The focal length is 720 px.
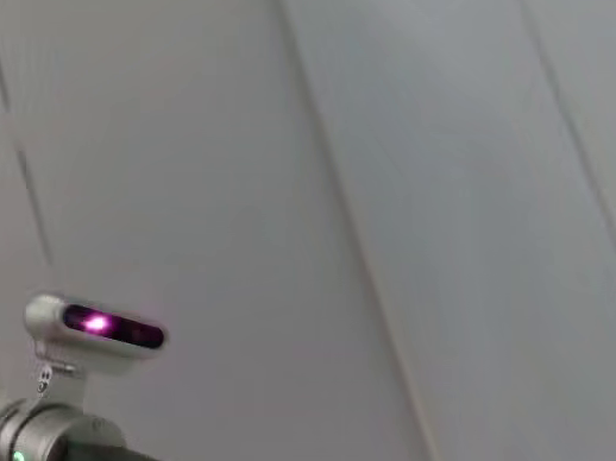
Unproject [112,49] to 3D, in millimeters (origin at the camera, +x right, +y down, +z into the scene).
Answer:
(-226, -210, 842)

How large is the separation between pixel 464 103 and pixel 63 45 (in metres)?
0.453

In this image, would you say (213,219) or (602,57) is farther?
(213,219)

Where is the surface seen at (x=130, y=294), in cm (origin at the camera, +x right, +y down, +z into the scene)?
(-19.9, 7.1, 80.2)

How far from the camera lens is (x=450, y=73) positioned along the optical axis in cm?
74.8

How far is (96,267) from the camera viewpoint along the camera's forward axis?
0.800 m

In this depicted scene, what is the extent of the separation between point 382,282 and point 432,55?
272mm

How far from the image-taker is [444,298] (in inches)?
31.53

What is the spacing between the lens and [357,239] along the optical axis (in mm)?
879

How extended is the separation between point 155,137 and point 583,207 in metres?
0.474

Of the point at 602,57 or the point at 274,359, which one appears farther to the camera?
the point at 274,359

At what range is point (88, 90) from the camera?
0.831m

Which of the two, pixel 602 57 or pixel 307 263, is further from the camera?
pixel 307 263

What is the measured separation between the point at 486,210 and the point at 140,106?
16.16 inches

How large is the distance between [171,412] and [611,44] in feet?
1.857

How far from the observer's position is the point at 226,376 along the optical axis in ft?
2.664

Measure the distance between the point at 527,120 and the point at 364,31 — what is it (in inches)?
9.57

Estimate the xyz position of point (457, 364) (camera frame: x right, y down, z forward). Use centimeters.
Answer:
(16.6, 14.9, 80.4)

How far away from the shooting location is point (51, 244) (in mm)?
791

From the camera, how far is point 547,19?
66.0cm

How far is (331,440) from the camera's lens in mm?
824
